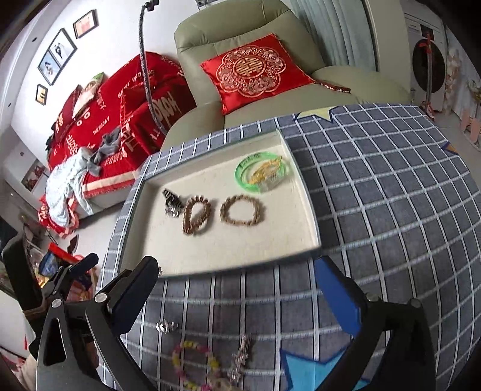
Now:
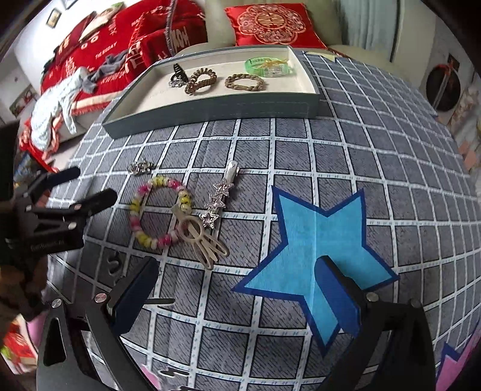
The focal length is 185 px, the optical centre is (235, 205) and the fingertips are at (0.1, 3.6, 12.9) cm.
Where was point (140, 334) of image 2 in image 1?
out of view
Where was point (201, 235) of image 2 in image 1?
[231, 388]
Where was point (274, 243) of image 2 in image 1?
[282, 387]
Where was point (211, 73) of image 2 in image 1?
[204, 201]
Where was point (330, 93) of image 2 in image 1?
[335, 196]
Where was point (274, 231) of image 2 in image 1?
[282, 381]
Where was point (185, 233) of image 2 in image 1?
[219, 386]
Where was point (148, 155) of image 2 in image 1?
[171, 314]
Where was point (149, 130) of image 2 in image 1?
[163, 280]
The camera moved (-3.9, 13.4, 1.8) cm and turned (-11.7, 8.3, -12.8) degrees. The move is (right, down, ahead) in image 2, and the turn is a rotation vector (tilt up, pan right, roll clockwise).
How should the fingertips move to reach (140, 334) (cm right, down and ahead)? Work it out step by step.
In image 1: out of view, so can't triangulate
Depth by eye ≈ 11.0 cm
Right of the camera ≈ -7.9 cm
Down from the camera ≈ 10.7 cm
From the fingertips = (right, down, depth) - fingertips = (-7.9, 10.7, 11.0) - (0.1, 3.6, 12.9) = (-8.0, 7.1, -1.9) cm
If I closed now, would that point be between the fingertips? no
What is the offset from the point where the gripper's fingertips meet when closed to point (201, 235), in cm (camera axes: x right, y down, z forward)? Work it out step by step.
In image 1: (231, 388)
Lens distortion: too large to triangulate
Depth by eye ≈ 13.6 cm
Right of the camera = (x - centre x) · depth / focal length = (201 - 235) · 13.6 / 185 = -2.5 cm
Down from the camera = (y - centre y) · depth / focal length = (235 - 205) · 13.6 / 185 = 2.2 cm
From the fingertips = (right, down, depth) - fingertips = (-2.5, 2.2, 13.6) - (0.1, 3.6, 12.9) = (-2.6, -1.4, 0.7) cm
If I closed now, would that point be between the fingertips? maybe
